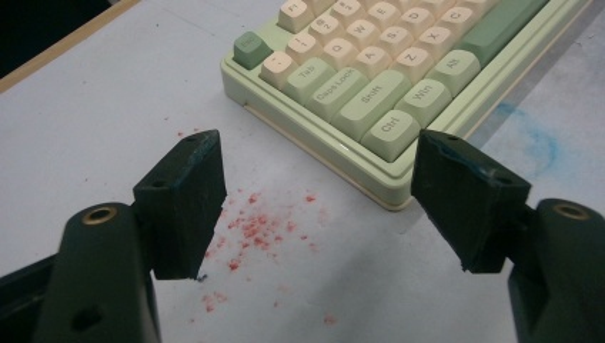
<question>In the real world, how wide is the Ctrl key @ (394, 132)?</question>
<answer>2.2 cm</answer>
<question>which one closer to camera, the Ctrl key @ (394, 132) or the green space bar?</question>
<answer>the Ctrl key</answer>
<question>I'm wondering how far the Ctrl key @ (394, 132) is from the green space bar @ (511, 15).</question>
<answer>9.4 cm</answer>
